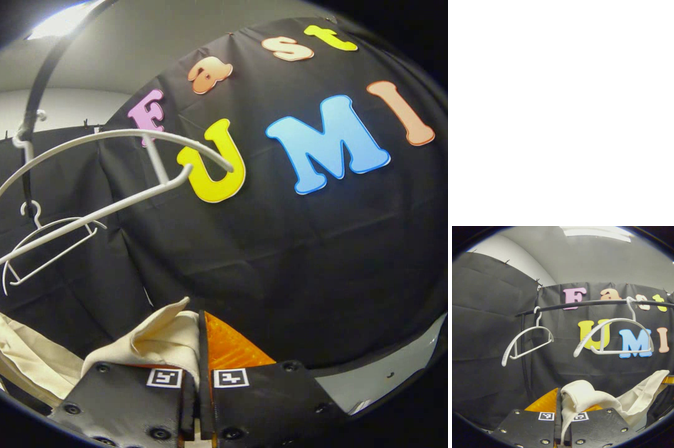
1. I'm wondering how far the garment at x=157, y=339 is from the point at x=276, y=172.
63.5 cm
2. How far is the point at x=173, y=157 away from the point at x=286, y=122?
48.8 cm
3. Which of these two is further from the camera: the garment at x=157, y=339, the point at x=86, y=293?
the point at x=86, y=293
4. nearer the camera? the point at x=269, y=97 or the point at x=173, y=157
the point at x=269, y=97
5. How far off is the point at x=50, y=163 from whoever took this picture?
77.4 cm
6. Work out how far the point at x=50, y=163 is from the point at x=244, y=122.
107.7 cm
